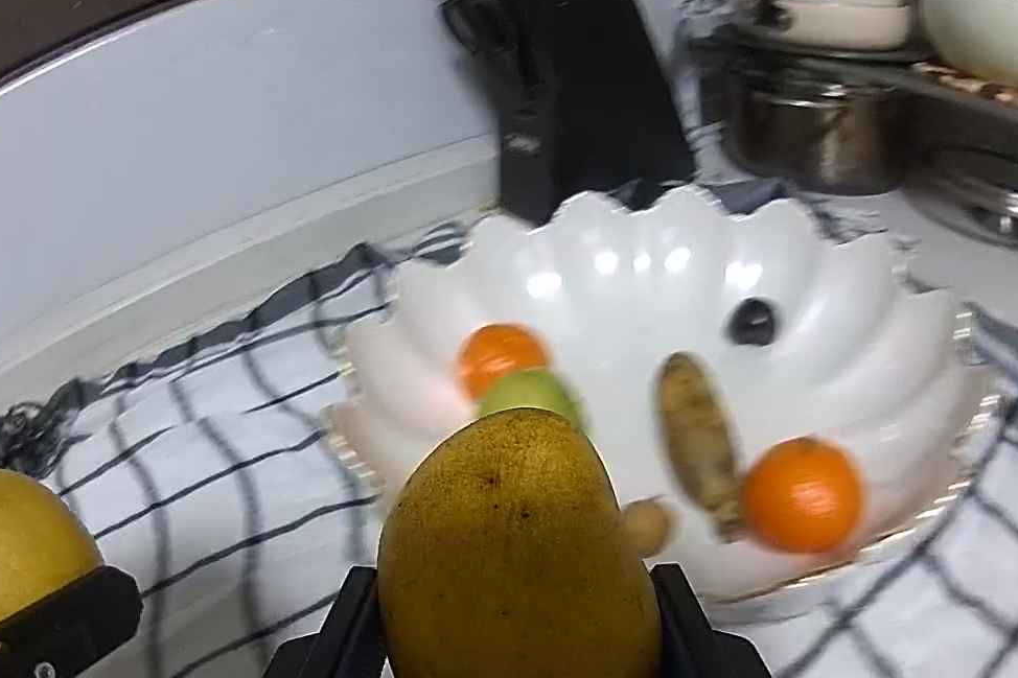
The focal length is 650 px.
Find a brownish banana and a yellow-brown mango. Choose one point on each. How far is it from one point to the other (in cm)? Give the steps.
Brownish banana: at (698, 447), depth ≈ 25.5 cm
Yellow-brown mango: at (521, 597), depth ≈ 9.6 cm
Difference in the image plane ≈ 7.5 cm
Depth difference = 25.5 - 9.6 = 15.9 cm
Distance = sqrt(difference in the image plane^2 + depth difference^2) = sqrt(7.5^2 + 15.9^2) = 17.6 cm
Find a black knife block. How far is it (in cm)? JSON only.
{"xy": [588, 79], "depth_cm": 44.5}
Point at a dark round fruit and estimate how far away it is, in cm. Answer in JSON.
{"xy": [753, 322], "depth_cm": 32.8}
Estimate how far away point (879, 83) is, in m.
0.410
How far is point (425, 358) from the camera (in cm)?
32.4
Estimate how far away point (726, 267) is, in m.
0.354
